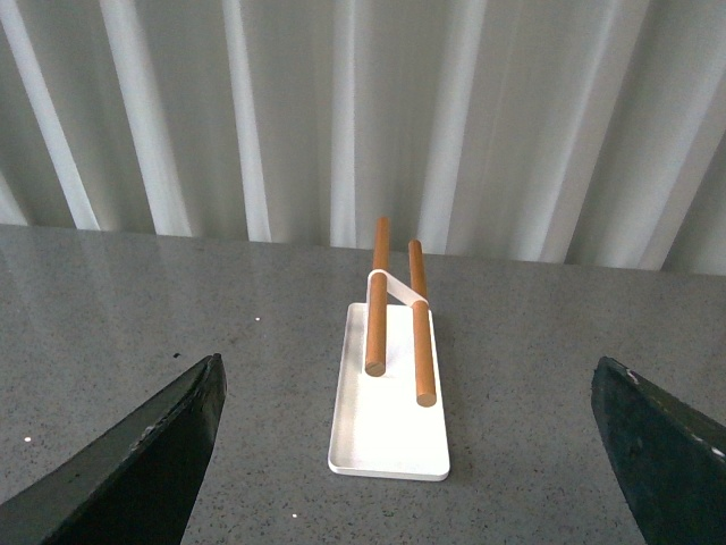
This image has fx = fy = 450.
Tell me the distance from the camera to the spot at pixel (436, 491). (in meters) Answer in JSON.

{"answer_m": 0.377}

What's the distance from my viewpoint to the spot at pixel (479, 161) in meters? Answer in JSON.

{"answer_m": 0.658}

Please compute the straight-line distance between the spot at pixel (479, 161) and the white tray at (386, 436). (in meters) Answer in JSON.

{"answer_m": 0.423}

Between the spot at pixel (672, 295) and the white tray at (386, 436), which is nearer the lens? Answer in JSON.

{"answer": "white tray at (386, 436)"}

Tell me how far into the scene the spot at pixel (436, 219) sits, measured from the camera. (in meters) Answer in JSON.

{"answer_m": 0.714}

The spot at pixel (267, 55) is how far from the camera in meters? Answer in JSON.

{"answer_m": 0.587}

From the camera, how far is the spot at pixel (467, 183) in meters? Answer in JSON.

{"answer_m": 0.673}

